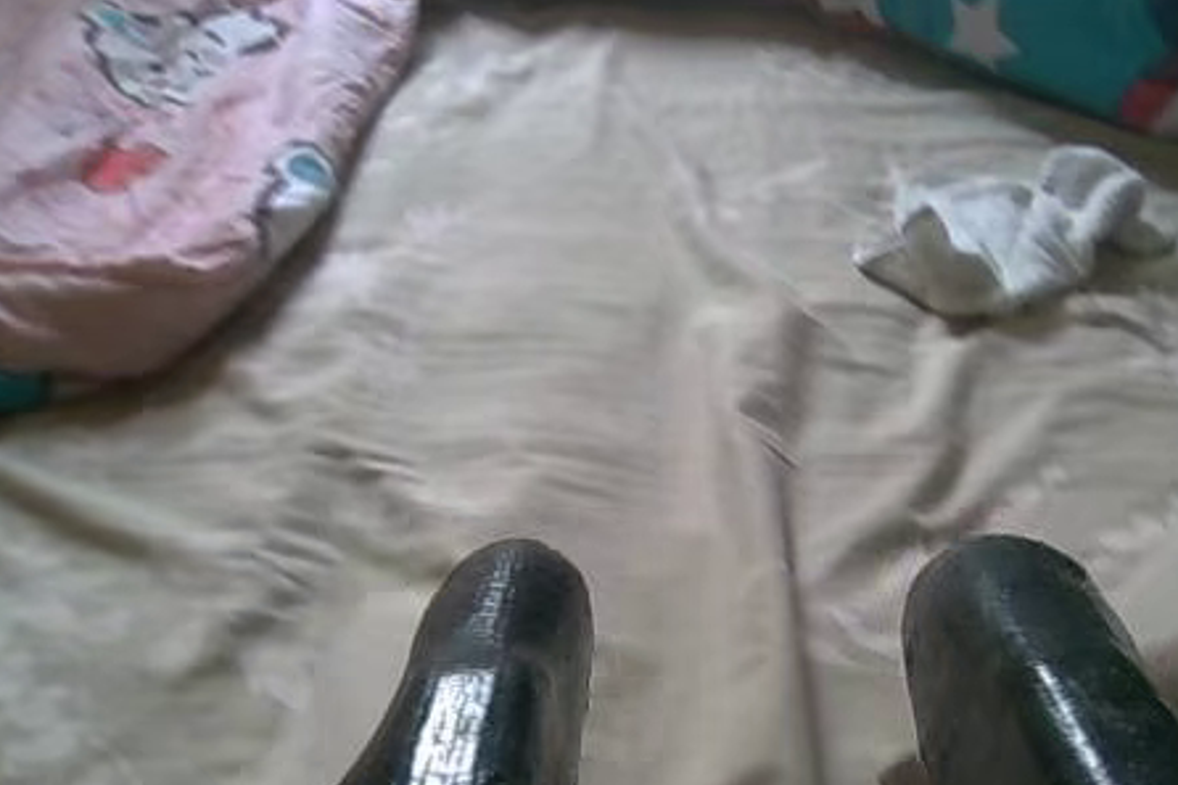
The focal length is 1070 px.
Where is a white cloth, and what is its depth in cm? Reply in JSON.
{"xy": [983, 247], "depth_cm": 59.5}
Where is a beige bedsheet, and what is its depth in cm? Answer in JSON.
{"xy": [585, 323], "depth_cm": 57.4}
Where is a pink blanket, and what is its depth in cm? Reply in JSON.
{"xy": [91, 114], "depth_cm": 75.4}
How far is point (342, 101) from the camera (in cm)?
73.3
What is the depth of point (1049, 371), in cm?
54.1
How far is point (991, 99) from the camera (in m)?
0.76
